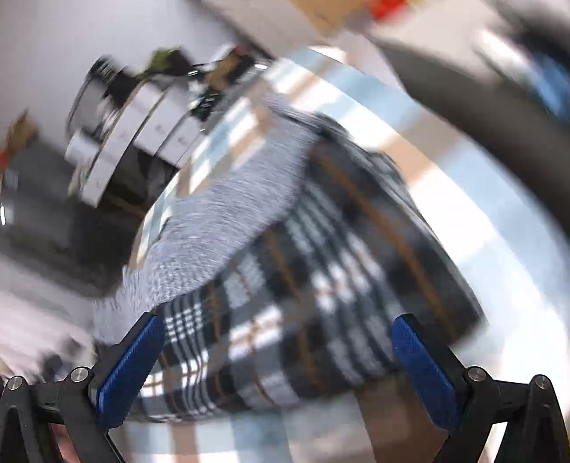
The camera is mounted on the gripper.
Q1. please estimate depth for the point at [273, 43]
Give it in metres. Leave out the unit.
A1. 1.138

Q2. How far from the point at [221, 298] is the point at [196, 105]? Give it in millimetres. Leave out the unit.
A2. 1168

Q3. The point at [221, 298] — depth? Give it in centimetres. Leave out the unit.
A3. 21.3

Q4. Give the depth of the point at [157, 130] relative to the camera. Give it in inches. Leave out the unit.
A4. 53.3

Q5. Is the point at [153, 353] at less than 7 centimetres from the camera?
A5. Nope

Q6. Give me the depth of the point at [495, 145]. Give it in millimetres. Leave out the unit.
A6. 155

